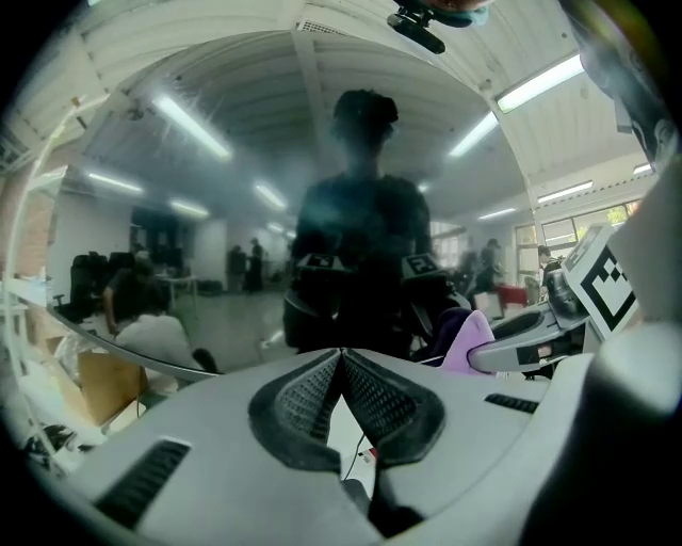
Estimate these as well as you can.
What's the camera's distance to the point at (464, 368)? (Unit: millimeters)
140
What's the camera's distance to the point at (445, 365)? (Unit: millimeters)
154
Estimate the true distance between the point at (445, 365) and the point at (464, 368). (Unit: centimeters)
2.2
